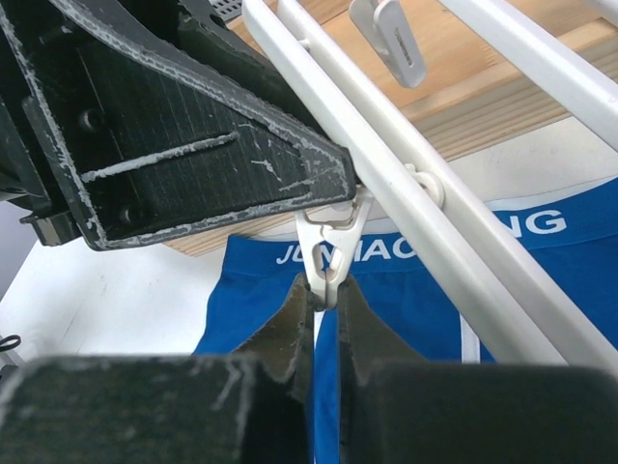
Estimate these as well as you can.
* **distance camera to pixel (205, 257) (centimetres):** 39.7
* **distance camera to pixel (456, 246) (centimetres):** 9.8
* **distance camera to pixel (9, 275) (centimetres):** 68.0
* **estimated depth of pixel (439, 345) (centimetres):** 23.7
